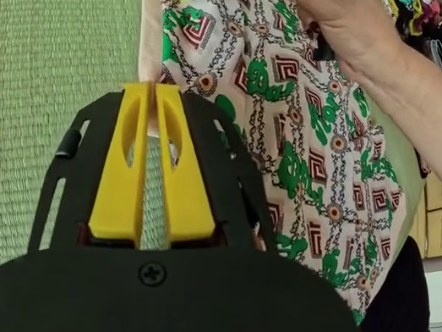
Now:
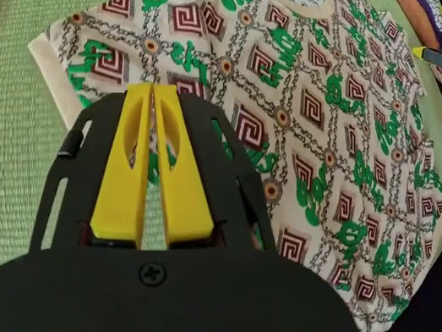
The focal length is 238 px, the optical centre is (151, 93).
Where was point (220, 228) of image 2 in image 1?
on the gripper
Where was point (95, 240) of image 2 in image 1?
on the gripper
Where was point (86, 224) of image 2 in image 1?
on the gripper
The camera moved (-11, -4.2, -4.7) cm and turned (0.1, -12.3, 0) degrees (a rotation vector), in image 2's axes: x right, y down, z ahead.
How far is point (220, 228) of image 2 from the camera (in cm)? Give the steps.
In image 1: it moves with the camera, so can't triangulate
Estimated depth ~ 6.2 cm
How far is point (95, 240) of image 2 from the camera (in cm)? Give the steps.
In image 1: it moves with the camera, so can't triangulate
Estimated depth ~ 6.1 cm
